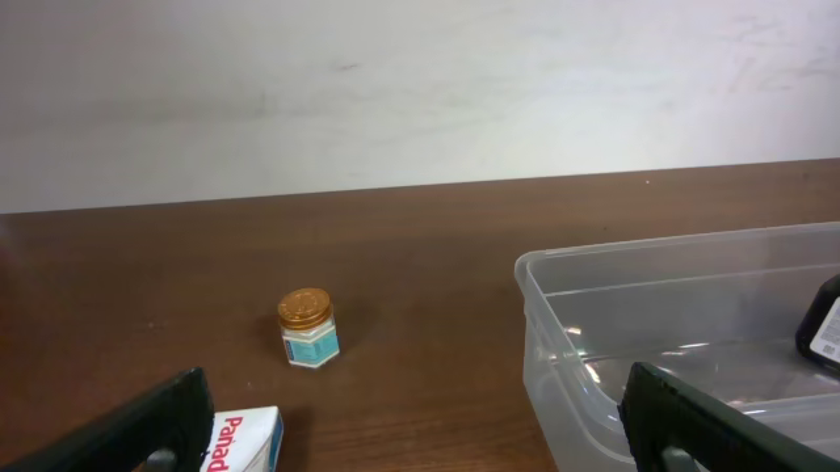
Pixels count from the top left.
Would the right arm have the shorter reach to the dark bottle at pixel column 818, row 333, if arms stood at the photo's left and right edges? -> yes
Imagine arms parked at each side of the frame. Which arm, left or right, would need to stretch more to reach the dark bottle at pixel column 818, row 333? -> left
